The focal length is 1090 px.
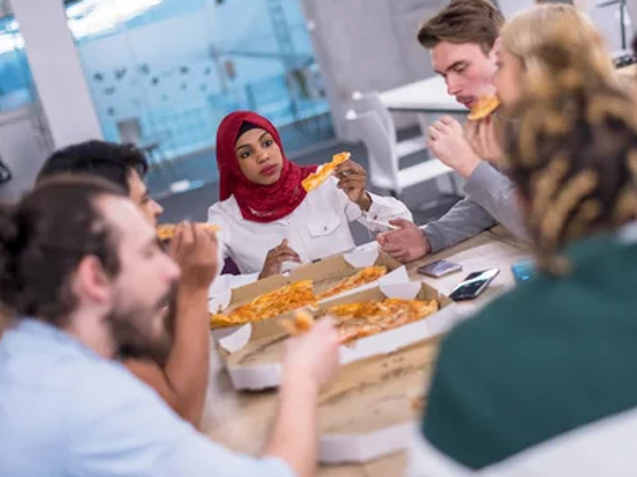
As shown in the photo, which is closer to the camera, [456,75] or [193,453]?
[193,453]

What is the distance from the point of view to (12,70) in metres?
13.3

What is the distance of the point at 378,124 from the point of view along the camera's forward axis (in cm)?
615

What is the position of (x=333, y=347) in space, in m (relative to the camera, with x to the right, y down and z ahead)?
(0.02, 0.18, 1.76)

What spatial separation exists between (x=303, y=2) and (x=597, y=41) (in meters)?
12.5

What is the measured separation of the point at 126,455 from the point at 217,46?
12.3 metres

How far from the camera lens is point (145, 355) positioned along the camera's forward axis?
1.96m

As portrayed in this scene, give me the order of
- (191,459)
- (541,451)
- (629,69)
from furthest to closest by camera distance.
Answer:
(629,69) > (191,459) > (541,451)

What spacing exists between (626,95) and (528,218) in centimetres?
15

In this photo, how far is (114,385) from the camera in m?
1.55

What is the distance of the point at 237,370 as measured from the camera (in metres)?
2.29

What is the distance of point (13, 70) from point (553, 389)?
13120mm

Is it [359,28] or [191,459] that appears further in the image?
[359,28]

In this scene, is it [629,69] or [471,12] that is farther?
[629,69]

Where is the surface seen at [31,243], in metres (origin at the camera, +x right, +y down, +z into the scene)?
(-0.42, 0.01, 1.62)

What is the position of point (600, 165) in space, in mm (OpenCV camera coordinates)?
(260, -68, 994)

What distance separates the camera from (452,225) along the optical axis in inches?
124

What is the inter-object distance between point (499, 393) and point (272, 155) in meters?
2.86

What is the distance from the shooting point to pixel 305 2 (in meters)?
13.3

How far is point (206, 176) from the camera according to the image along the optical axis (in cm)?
1360

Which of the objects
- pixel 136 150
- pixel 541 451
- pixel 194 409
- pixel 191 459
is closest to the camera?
pixel 541 451

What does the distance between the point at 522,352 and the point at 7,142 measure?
516 inches

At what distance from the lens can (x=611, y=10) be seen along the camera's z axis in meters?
8.87
